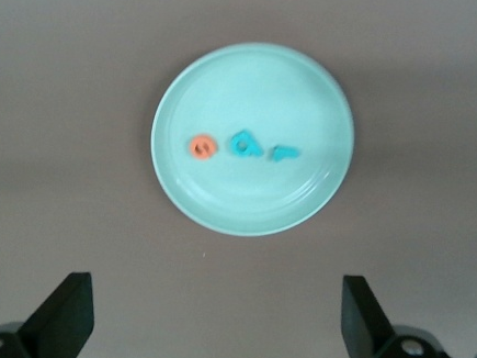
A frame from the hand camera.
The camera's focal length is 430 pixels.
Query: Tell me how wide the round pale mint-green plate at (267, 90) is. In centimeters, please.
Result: Approximately 19.9 centimeters.
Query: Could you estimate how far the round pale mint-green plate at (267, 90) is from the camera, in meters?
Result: Around 0.423 meters.
